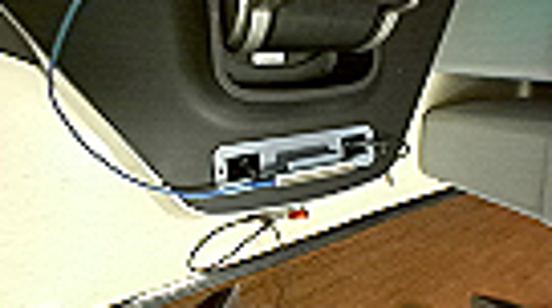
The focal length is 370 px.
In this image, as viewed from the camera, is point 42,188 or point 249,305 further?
point 249,305

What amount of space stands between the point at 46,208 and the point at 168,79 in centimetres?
46.1

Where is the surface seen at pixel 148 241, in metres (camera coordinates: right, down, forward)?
(-0.259, 0.177, 0.762)

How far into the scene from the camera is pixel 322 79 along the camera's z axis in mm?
507

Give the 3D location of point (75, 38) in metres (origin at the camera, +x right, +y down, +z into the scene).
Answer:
(-0.187, -0.108, 0.347)

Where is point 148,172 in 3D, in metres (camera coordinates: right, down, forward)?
(-0.139, 0.020, 0.407)

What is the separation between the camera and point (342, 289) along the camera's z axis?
3.508 ft

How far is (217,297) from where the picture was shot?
0.399ft

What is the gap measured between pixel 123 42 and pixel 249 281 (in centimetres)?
70.8

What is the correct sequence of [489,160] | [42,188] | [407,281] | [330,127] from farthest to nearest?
1. [407,281]
2. [489,160]
3. [42,188]
4. [330,127]

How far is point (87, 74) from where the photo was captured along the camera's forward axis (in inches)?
14.07

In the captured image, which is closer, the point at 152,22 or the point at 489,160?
the point at 152,22

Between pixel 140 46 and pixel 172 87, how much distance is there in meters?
0.049

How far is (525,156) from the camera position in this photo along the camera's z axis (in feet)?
2.564

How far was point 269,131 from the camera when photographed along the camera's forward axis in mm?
438

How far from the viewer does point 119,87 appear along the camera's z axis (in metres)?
0.369

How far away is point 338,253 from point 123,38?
84.8 cm

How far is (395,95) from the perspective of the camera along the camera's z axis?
0.514 meters

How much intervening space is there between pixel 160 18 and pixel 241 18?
8.9 centimetres

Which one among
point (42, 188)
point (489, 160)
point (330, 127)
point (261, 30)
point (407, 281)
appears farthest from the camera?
point (407, 281)

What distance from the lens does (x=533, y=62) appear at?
0.726 m

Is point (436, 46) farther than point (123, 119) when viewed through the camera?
Yes

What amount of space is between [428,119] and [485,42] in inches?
10.16
